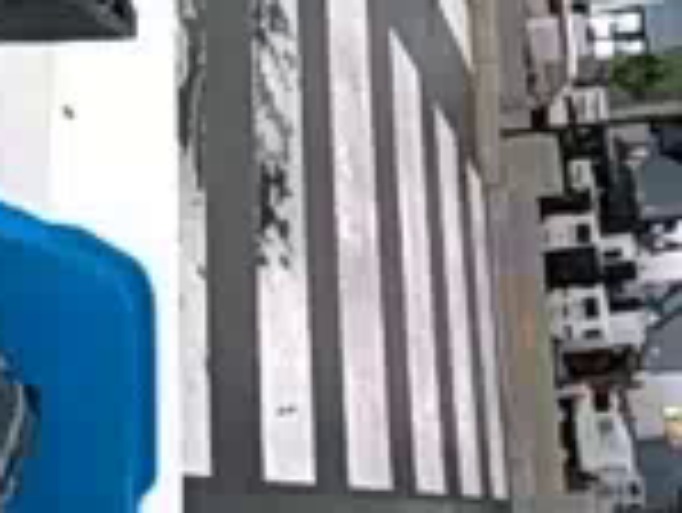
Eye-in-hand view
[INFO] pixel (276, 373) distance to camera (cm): 297
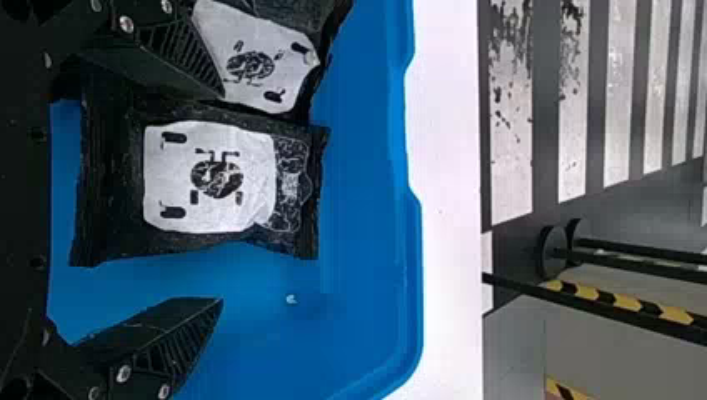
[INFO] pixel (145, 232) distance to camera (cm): 17
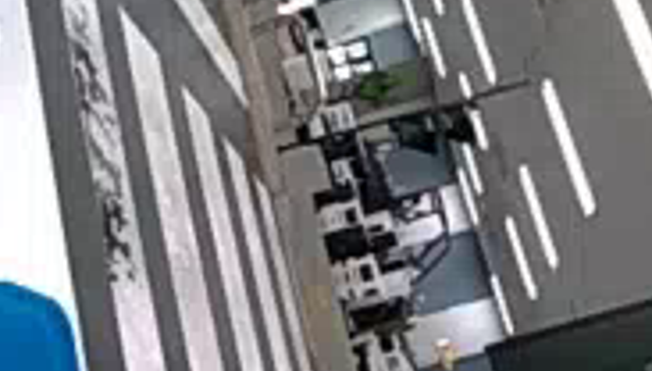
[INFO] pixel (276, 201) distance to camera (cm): 722
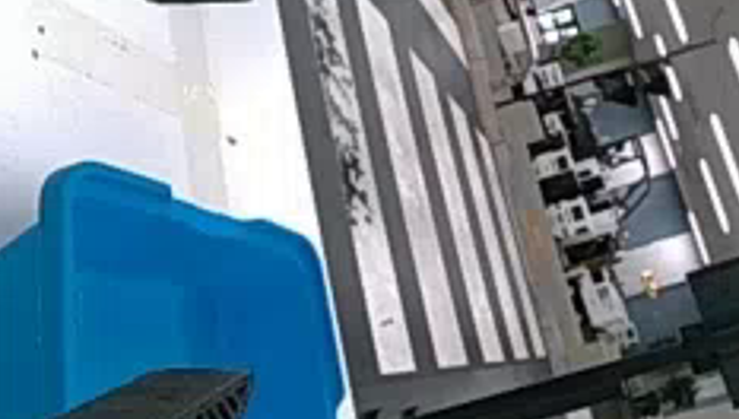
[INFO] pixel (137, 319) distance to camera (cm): 46
